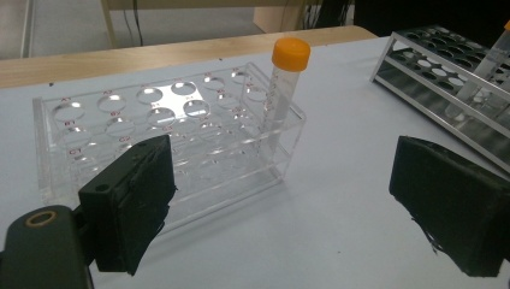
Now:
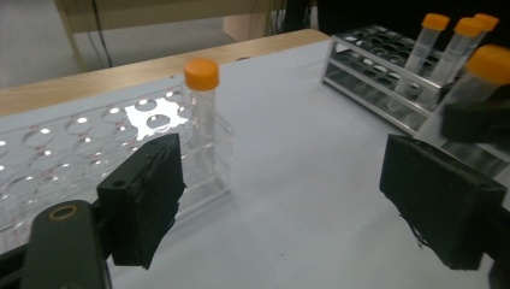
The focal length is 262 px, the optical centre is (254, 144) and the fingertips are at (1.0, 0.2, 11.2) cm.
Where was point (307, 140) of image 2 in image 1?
[358, 138]
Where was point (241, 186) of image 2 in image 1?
[295, 177]
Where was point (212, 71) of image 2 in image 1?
[304, 52]
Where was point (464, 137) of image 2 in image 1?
out of view
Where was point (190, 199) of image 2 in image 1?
[242, 185]
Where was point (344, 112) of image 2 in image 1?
[396, 113]
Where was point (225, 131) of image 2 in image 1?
[297, 118]
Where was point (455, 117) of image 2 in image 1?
out of view
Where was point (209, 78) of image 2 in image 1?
[301, 59]
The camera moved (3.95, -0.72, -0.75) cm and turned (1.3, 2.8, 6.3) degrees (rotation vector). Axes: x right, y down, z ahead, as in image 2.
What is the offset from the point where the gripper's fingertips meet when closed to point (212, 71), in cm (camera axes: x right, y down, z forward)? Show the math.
Same point in image 1: (304, 52)
Lens distortion: small
Corrected for the turn = (304, 52) rotated by (-1.3, -2.8, -6.3) degrees = (281, 55)
Parallax in x = 281 - 212 = 69 px
Pixels from centre = 281 - 254 = 27 px
Depth = (focal length · move right - pixels from centre · move ahead) / parallax = (262 · 3.95 - 27 · (-0.75)) / 69 = (1034.9 - (-20.25)) / 69 = 1055.15 / 69 = 15.3 cm
Right of the camera = (x - centre x) · depth / focal length = (212 - 254) · 15.3 / 262 = -2.5 cm
Down from the camera = (y - centre y) · depth / focal length = (71 - 144) · 15.3 / 262 = -4.3 cm
From the fingertips = (right, down, depth) - fingertips = (-2.5, -4.3, 15.3) - (1.0, 0.2, 11.2) = (-3.5, -4.5, 4.1) cm
Between the fingers? no
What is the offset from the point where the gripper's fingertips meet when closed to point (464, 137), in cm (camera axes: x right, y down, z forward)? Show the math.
Same point in image 1: out of view, so can't triangulate
Depth ≈ 14.1 cm
Right of the camera = (x - centre x) · depth / focal length = (464 - 254) · 14.1 / 262 = 11.3 cm
Down from the camera = (y - centre y) · depth / focal length = (137 - 144) · 14.1 / 262 = -0.4 cm
From the fingertips = (right, down, depth) - fingertips = (11.3, -0.4, 14.1) - (1.0, 0.2, 11.2) = (10.3, -0.6, 2.9) cm
Between the fingers? no
